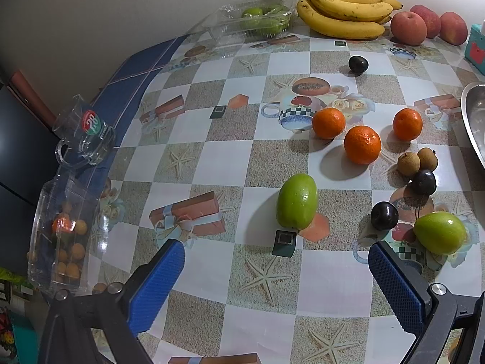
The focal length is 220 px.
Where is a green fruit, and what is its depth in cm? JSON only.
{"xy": [295, 210], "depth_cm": 18.3}
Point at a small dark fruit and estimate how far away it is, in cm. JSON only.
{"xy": [384, 214], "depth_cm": 17.9}
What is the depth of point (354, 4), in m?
0.295
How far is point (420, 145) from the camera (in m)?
0.223
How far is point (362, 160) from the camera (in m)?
0.208
